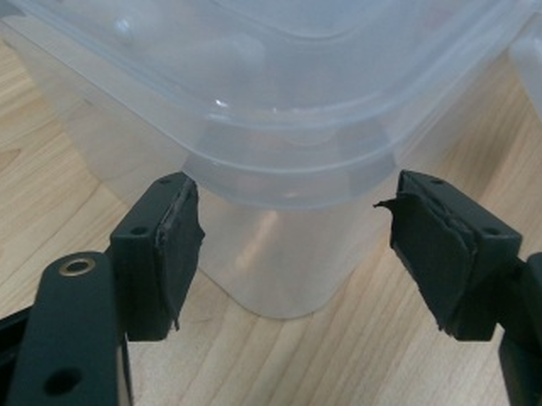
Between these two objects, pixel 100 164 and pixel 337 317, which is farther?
pixel 100 164

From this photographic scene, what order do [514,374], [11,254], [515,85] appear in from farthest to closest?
[515,85], [11,254], [514,374]

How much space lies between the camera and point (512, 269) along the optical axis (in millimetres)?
73

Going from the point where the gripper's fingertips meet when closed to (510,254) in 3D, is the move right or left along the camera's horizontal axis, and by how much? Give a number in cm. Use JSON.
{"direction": "right", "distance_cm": 3.8}

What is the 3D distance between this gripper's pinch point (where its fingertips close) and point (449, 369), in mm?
97

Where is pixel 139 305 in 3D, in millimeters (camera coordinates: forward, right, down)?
(74, -27, 21)

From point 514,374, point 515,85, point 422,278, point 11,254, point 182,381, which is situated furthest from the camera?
point 515,85

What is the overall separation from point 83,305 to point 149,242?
1.6 cm

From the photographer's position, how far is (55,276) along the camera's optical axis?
0.219 ft

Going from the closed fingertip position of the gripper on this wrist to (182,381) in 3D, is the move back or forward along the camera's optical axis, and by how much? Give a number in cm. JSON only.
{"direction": "forward", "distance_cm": 3.4}

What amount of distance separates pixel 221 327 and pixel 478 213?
4.52 inches

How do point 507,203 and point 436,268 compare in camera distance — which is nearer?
point 436,268

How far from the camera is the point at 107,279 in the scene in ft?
0.217

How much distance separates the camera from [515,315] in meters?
0.070

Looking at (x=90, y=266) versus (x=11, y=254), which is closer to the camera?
(x=90, y=266)

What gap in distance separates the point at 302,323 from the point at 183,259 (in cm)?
9.0

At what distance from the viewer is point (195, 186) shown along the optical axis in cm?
9.6

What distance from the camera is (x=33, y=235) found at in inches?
7.40

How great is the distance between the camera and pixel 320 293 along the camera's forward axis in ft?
0.504

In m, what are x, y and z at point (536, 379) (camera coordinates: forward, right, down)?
(0.062, 0.045, 0.030)

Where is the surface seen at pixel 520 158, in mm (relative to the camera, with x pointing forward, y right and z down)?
(217, 148, -27)

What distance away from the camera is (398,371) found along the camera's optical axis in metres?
0.147

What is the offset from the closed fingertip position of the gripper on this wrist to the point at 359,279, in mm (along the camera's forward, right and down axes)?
(59, 32, 34)

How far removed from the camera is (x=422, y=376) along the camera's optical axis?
0.478ft

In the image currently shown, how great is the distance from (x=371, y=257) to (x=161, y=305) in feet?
0.410

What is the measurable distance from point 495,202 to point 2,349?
0.216 meters

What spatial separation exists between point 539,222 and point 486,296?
149mm
